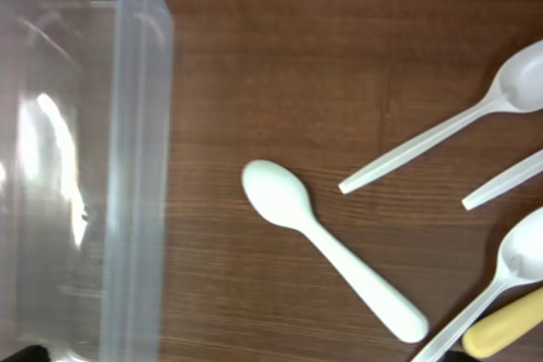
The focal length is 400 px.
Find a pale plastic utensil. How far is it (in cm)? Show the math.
Location: (274, 187)
Edge pixels: (247, 164), (421, 338)
Size in the image = √((421 - 247)² + (338 - 164)²) = 246 px
Actual size ≈ 16.2 cm
Distance from the camera = focal length · actual size / size in the image = 400 · 16.2 / 246 = 26.3 cm
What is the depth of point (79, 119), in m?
0.283
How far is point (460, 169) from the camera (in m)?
0.258
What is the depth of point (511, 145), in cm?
25.5
